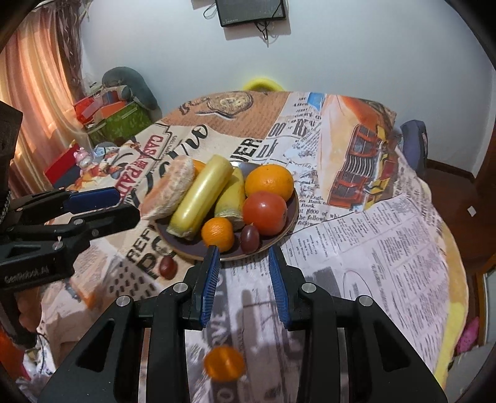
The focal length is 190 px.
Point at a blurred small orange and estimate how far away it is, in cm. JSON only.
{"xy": [223, 363], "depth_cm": 11.5}
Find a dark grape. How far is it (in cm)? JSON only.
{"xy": [249, 237], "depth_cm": 18.4}
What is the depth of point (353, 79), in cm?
86.1
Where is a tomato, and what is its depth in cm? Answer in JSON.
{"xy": [264, 213], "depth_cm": 19.1}
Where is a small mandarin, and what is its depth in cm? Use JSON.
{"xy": [218, 233], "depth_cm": 18.9}
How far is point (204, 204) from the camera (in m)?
0.215
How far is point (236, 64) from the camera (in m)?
1.016
